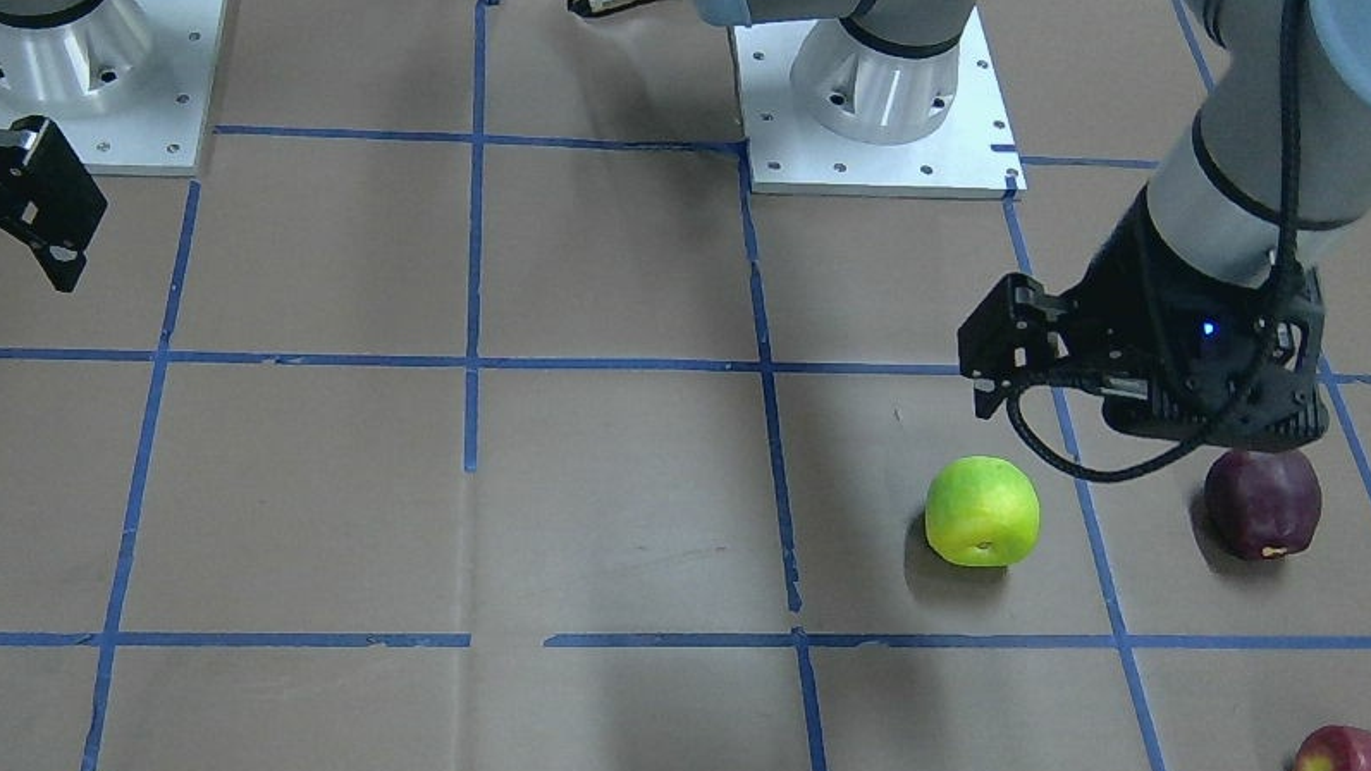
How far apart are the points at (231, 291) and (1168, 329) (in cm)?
71.2
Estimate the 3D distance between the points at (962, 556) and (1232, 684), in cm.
20.9
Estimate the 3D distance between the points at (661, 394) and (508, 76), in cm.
38.1
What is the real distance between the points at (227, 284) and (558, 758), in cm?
47.9
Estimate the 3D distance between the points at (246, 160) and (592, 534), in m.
0.469
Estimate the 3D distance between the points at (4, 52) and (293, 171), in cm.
26.1
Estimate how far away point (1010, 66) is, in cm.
116.4
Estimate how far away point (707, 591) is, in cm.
87.9
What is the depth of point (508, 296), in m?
1.001
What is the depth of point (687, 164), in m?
1.088
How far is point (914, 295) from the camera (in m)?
1.029
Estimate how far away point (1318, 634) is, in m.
0.887
